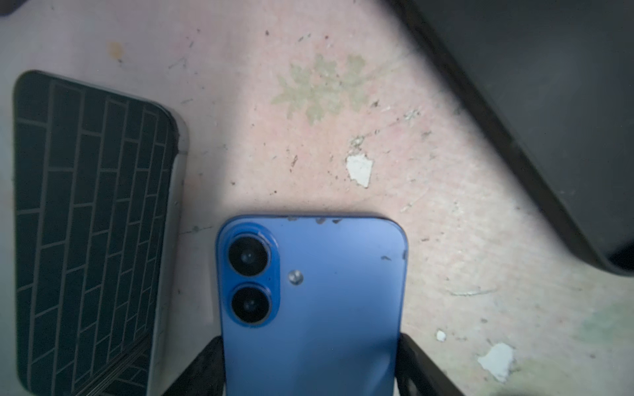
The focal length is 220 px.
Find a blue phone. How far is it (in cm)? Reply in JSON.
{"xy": [309, 291], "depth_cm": 8.0}
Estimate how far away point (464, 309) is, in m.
0.091
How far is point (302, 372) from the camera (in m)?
0.086
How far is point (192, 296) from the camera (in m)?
0.106
